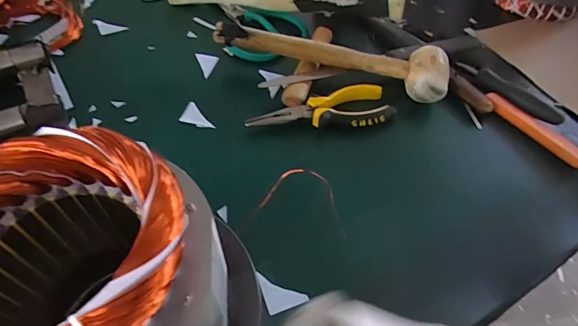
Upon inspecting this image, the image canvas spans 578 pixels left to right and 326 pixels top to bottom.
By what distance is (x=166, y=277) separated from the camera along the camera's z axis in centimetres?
17.9

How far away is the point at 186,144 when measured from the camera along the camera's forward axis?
41.7 centimetres

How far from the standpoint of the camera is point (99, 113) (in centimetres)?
43.9

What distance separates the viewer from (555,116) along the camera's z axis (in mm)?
419

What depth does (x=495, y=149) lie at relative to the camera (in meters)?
0.411

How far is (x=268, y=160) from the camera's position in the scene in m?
0.423

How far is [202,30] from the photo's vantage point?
1.768ft

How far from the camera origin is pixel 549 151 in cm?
40.0

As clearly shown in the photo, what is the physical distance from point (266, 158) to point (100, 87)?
0.220 metres

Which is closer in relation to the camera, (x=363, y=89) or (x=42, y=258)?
(x=42, y=258)

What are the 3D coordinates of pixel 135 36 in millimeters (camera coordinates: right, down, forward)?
(-205, -168, 527)

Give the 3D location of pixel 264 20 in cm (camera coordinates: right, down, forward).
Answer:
(-3.4, -19.7, 54.9)

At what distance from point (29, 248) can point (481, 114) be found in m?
0.430

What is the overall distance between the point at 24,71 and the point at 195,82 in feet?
0.599

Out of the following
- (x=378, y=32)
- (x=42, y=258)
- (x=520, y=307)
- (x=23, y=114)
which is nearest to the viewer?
(x=42, y=258)

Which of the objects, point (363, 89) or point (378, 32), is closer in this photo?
point (363, 89)

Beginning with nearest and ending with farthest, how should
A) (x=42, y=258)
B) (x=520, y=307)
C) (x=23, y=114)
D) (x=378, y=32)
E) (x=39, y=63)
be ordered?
(x=42, y=258) < (x=23, y=114) < (x=39, y=63) < (x=378, y=32) < (x=520, y=307)

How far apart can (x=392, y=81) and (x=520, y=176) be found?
6.66 inches

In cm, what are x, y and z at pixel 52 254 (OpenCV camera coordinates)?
(-14.9, 5.8, 25.0)

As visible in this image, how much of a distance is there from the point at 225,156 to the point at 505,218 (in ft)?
0.915

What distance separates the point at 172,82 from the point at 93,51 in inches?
5.07

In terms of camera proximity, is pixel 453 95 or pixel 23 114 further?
pixel 453 95

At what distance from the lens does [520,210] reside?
364 millimetres
